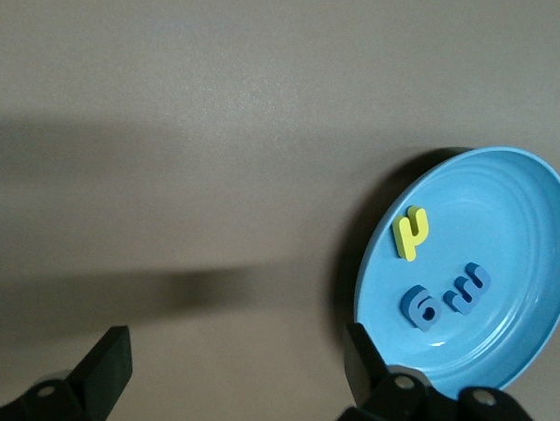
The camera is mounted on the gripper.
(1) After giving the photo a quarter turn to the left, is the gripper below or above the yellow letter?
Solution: below
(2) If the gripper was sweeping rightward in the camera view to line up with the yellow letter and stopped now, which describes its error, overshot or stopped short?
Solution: stopped short
